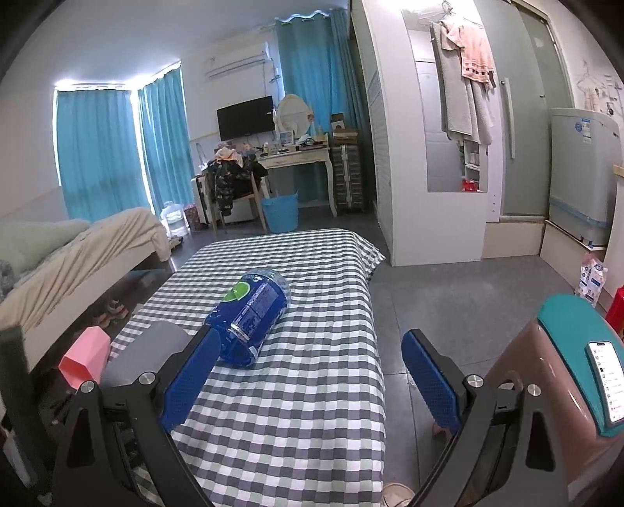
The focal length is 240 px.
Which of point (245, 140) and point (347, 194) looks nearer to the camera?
point (347, 194)

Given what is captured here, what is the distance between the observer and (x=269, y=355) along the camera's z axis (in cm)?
24.8

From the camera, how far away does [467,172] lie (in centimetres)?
105.5

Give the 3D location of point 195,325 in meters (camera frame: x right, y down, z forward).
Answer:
(-0.170, 0.093, 0.313)

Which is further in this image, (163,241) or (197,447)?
(163,241)

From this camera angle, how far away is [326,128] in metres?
2.381

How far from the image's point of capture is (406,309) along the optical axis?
1035mm

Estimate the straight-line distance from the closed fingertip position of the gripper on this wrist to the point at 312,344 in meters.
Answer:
0.141

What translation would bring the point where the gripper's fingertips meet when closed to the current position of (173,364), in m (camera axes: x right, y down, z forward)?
(-0.054, 0.003, -0.054)

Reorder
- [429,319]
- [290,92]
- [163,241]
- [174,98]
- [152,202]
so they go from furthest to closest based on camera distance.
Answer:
[152,202], [174,98], [290,92], [163,241], [429,319]

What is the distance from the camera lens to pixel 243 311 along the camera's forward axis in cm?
23.2

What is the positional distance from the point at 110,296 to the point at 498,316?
7.671 ft

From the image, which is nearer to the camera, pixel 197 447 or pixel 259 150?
pixel 197 447

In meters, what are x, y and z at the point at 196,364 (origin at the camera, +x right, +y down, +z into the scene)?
(-0.048, 0.042, 0.084)

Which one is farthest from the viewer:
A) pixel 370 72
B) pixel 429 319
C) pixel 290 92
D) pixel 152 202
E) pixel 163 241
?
pixel 152 202

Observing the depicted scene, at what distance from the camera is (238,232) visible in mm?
2367

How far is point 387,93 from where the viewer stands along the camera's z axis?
93.6 centimetres

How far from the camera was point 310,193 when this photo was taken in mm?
2725

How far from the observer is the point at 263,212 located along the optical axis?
2.107 meters

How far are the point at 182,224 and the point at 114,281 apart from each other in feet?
5.433

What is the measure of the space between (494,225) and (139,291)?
8.242 feet

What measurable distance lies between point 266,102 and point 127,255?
2179 millimetres

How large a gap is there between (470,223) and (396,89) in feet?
2.775

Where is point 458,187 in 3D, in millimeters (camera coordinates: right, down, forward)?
(810, -409, 1105)

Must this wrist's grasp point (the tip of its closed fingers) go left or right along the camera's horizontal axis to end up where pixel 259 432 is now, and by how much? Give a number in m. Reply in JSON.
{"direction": "left", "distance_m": 0.046}

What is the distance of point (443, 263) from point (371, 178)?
1.297m

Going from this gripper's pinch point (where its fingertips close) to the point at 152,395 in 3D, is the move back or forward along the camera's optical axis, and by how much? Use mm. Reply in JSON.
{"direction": "back", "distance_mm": 70}
